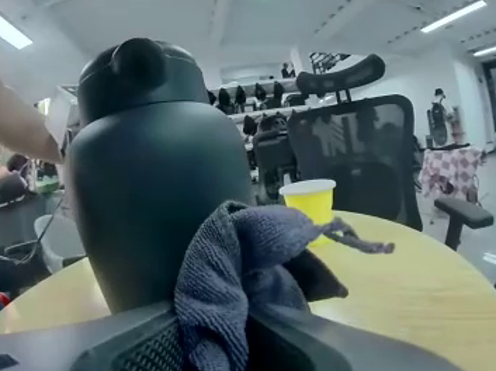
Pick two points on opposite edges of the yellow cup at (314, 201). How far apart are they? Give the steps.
Physical size ≈ 6.1 cm
Endpoints: (285, 201), (332, 201)
Apparent size = 332 - 285 = 47 px
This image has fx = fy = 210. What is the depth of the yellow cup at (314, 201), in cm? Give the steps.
Distance = focal length · physical size / apparent size = 210 · 6.1 / 47 = 27.3 cm
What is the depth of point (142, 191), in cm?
10.8
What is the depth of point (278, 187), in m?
1.80
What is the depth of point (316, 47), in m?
3.29
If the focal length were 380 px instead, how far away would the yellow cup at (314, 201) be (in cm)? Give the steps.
Distance = focal length · physical size / apparent size = 380 · 6.1 / 47 = 49.3 cm
